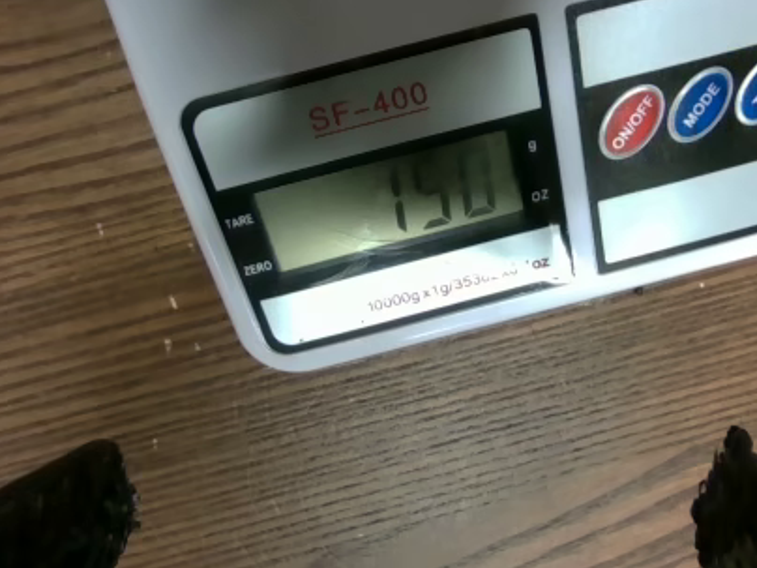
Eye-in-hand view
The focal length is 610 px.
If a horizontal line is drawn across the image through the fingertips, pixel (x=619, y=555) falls below it.
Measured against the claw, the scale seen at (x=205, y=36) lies left.
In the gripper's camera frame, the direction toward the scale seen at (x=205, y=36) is up.
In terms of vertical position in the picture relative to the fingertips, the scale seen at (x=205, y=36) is further up.
